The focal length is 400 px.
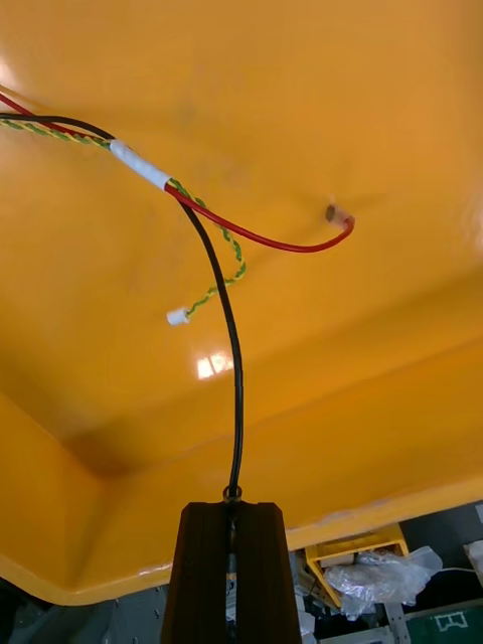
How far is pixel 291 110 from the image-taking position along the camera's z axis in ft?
0.46

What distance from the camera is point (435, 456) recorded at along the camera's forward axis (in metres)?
0.17

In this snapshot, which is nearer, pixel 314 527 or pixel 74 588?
pixel 314 527

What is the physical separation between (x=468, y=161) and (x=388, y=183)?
0.03 meters

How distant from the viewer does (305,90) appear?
137 mm

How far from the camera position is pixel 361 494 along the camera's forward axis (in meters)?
0.17

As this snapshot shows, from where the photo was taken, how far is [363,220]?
0.16 meters

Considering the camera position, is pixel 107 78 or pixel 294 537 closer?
pixel 107 78

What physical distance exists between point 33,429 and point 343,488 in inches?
6.79

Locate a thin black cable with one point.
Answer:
[234, 352]

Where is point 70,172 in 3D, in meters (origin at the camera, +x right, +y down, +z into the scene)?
(-0.062, -0.057, 0.151)

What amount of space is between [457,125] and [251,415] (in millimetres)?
165

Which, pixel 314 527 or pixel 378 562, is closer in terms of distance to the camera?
pixel 314 527

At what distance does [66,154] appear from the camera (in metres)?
0.15

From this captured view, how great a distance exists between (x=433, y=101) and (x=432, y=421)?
0.13 m

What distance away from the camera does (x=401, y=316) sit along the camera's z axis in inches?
7.42

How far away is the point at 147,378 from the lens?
20.9 centimetres

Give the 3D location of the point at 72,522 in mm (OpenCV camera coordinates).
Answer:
(-93, 117, 229)
